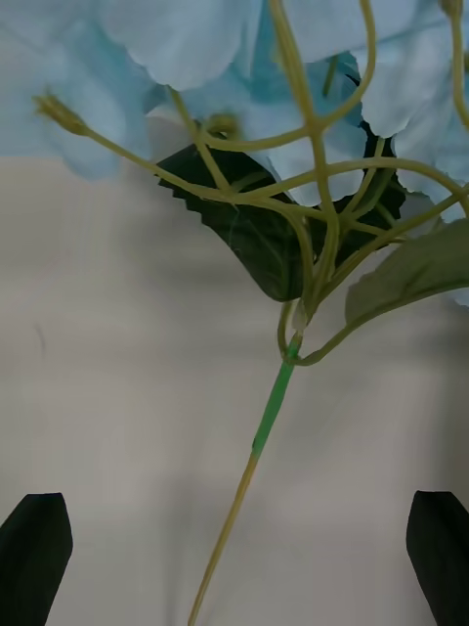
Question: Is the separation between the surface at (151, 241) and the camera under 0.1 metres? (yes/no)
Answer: no

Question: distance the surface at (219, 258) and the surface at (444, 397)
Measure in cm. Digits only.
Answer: 10.6

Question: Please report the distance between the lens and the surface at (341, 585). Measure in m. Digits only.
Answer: 0.163

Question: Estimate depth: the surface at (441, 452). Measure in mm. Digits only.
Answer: 157

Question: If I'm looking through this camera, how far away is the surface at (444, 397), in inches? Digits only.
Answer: 6.1

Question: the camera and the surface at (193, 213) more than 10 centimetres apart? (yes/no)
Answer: yes

